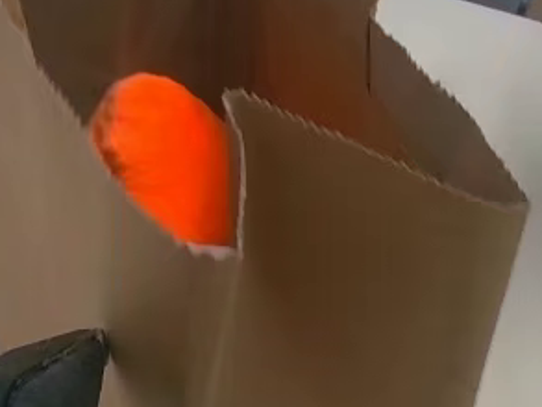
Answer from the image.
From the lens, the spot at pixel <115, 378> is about 4.0 inches away.
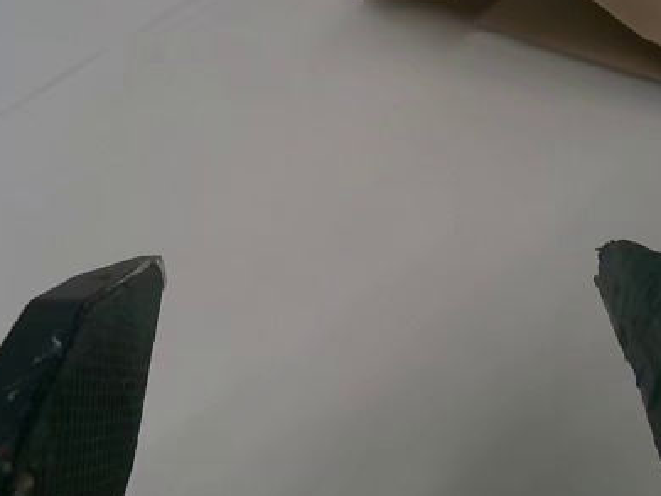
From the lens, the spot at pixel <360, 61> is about 9.5 inches away.
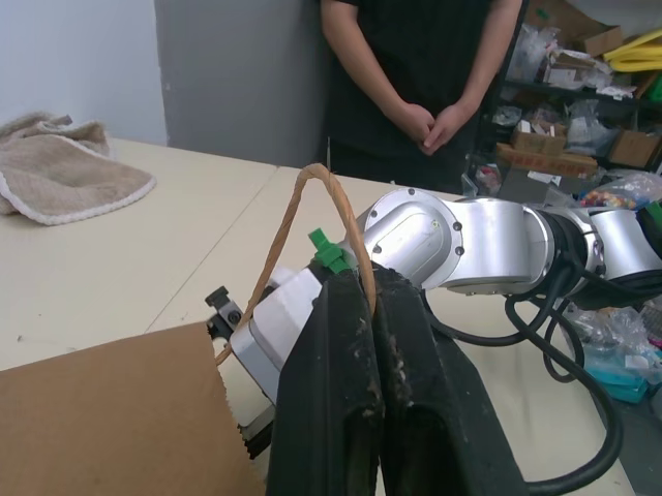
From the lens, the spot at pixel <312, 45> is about 35.2 inches away.
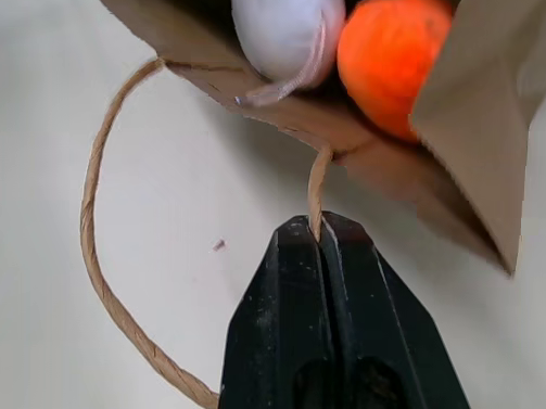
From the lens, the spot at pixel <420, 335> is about 2.5 inches away.
